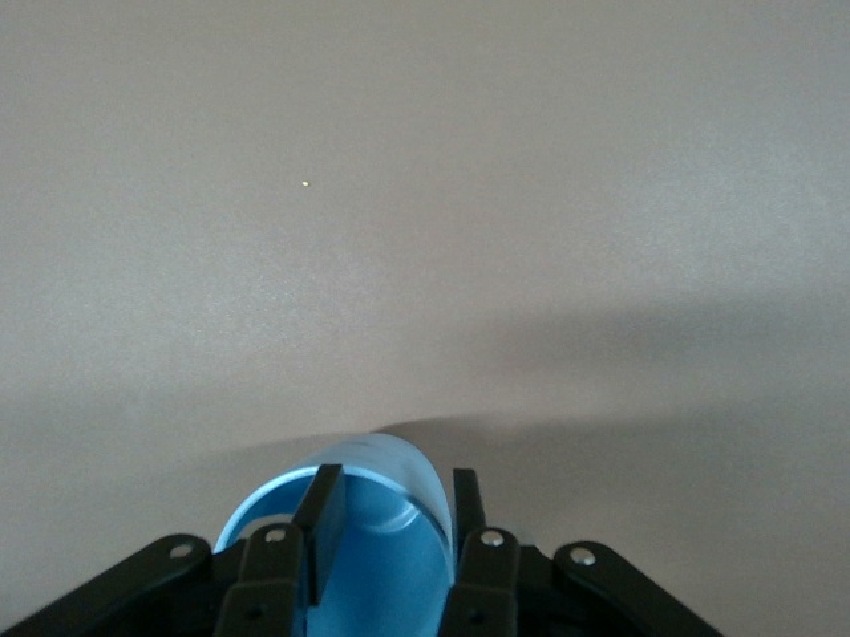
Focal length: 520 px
Which way is the cup at pixel (365, 532), left or right of the gripper jaws? Use a full sentence.
In this image, the cup at pixel (365, 532) sits on the gripper's left.
How far is the cup at pixel (365, 532) displaced vertically from the end effector's aim, in the end effector frame? Use a full sentence.
The up/down offset of the cup at pixel (365, 532) from the tool axis, in the gripper frame, is 2.0 inches down.
Compute the distance along the gripper's forward axis from the finger tips to the cup at pixel (365, 532). Use a full sentence.
The forward distance from the fingertips along the gripper's pointing direction to the cup at pixel (365, 532) is 3.6 inches.
